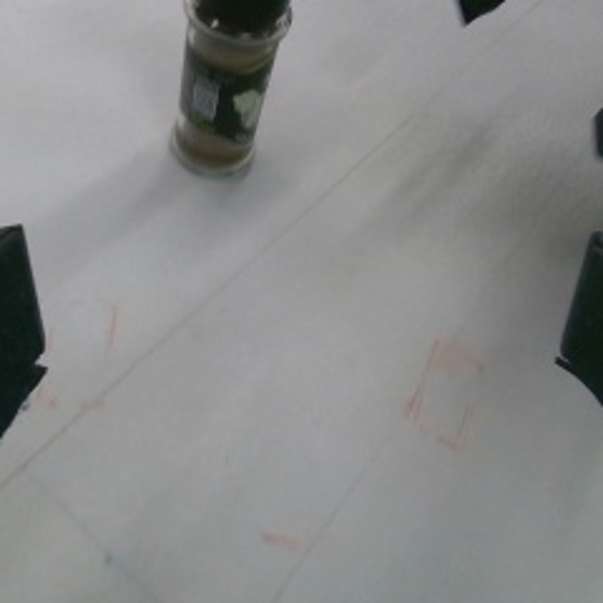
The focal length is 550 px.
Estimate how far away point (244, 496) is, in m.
0.194
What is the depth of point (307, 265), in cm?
25.1
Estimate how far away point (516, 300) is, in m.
0.267
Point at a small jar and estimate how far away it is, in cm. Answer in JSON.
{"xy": [237, 28], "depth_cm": 20.1}
